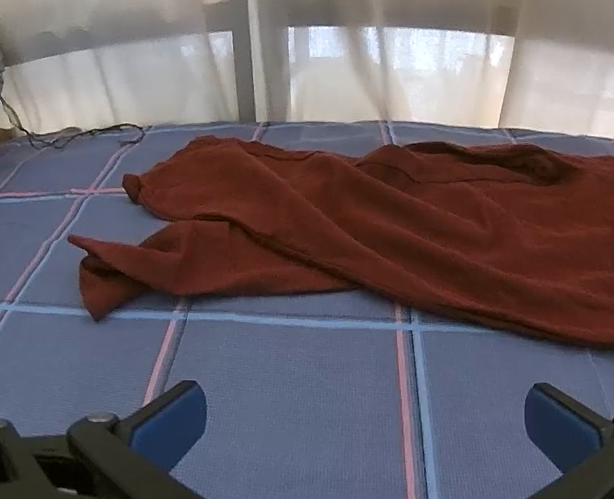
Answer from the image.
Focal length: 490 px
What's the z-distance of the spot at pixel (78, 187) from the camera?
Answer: 47 cm
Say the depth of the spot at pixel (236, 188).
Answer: 41 cm
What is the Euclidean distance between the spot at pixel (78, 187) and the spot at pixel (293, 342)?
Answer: 32 cm
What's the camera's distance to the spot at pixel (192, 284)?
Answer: 32 cm
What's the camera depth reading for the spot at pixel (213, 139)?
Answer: 51 cm
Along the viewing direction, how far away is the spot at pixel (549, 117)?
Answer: 55 cm
